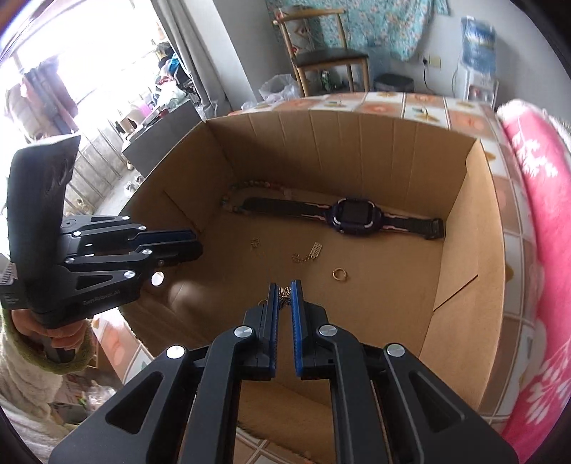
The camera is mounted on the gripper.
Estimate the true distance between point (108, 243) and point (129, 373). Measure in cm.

20 cm

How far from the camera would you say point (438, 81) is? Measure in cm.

102 cm

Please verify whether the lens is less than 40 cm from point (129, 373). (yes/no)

yes

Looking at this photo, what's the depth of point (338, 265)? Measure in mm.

213 mm

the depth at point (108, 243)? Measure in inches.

6 in

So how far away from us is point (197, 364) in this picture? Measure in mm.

66 mm

